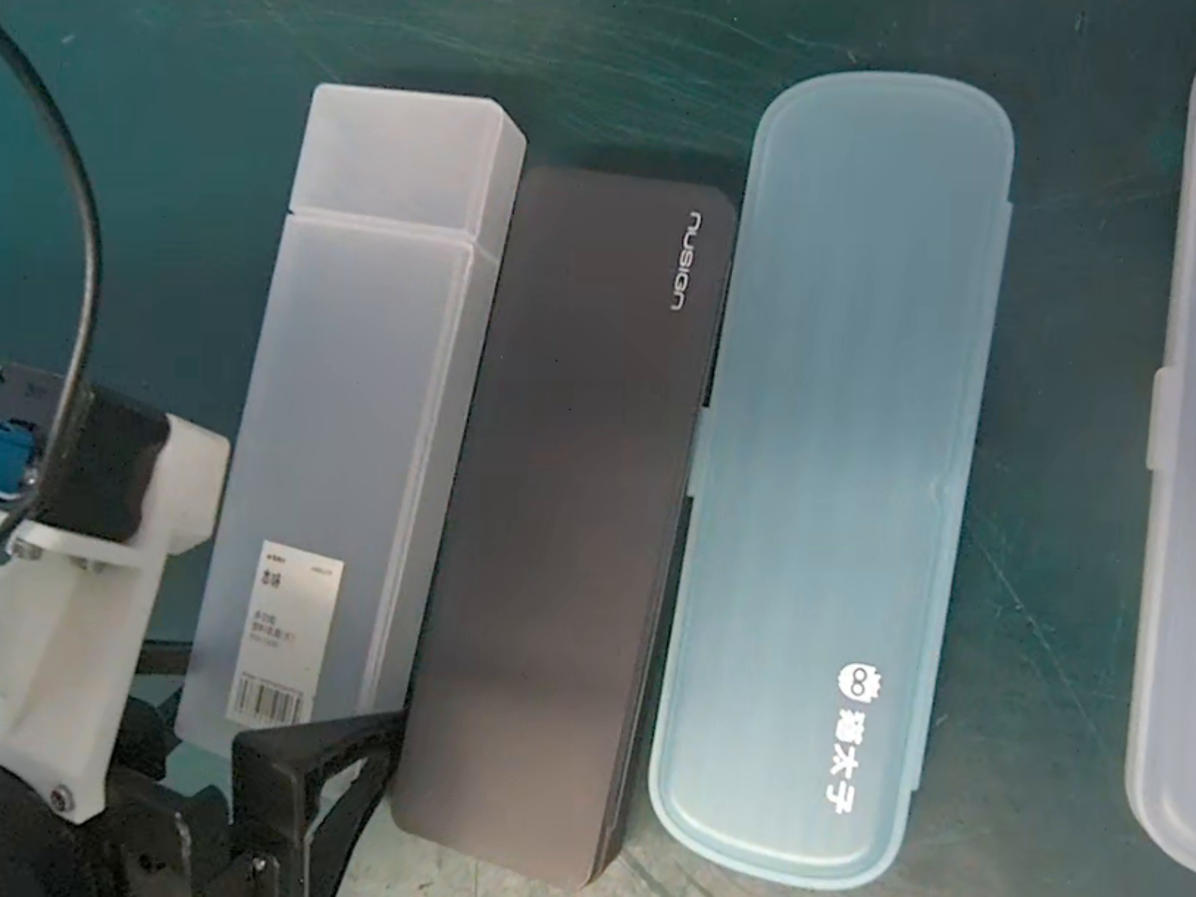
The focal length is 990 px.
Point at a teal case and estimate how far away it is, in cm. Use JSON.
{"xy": [832, 459], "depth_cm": 28.4}
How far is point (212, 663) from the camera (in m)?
0.325
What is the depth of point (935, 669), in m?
0.274
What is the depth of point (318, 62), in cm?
36.0
